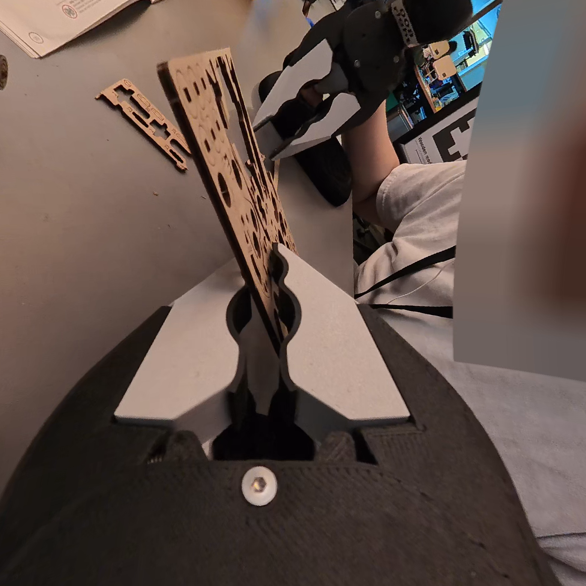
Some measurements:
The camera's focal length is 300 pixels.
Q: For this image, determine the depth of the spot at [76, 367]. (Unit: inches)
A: That's 5.0 inches.
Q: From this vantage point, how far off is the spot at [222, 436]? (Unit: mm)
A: Roughly 165 millimeters from the viewpoint.
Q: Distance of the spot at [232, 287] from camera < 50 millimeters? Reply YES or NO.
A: NO.
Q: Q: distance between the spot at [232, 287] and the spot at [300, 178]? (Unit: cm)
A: Straight line: 29.0 centimeters.
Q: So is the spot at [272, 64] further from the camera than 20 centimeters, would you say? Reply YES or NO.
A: YES.
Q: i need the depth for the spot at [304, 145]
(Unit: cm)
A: Its depth is about 29.9 centimeters.
